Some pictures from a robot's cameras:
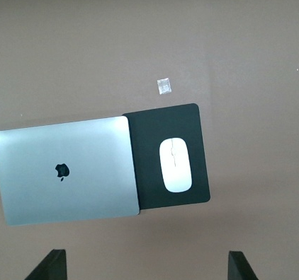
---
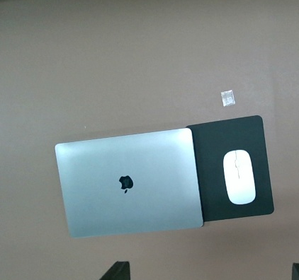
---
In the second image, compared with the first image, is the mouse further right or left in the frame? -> right
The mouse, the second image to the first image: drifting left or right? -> left
